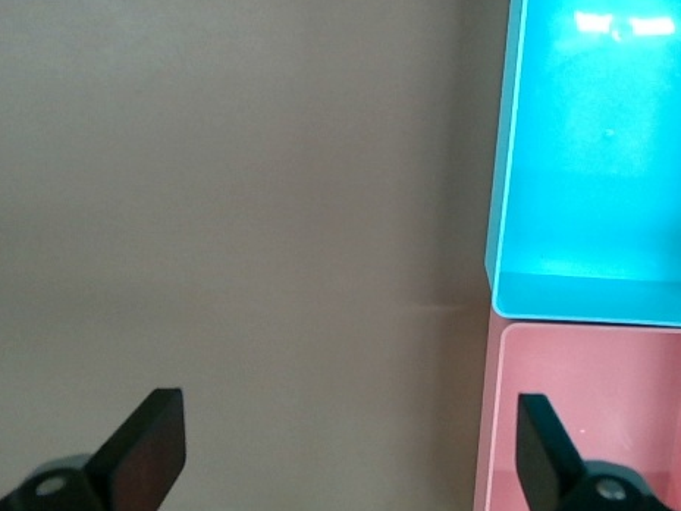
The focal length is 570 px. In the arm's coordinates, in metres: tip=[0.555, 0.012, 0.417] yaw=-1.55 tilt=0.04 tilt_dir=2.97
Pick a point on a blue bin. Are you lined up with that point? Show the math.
Blue bin: pixel (505, 138)
Spot straight below the gripper: (380, 194)
Error right in the image ~ 0.111 m
Error up in the image ~ 0.059 m
Image right, in the arm's axes = (cos(yaw), sin(yaw)) = (cos(-1.55), sin(-1.55)) = (0.021, -1.000)
Image up, in the arm's axes = (-sin(yaw), cos(yaw)) = (1.000, 0.021)
Move = error right * image right + error up * image up = 0.111 * (0.021, -1.000) + 0.059 * (1.000, 0.021) = (0.061, -0.110) m
New position = tip + move = (0.555, 0.012) + (0.061, -0.110) = (0.616, -0.098) m
Distance to move = sqrt(0.061**2 + (-0.110)**2) = 0.126 m
Lined up (within 0.02 m)? 0.126 >= 0.02, so no
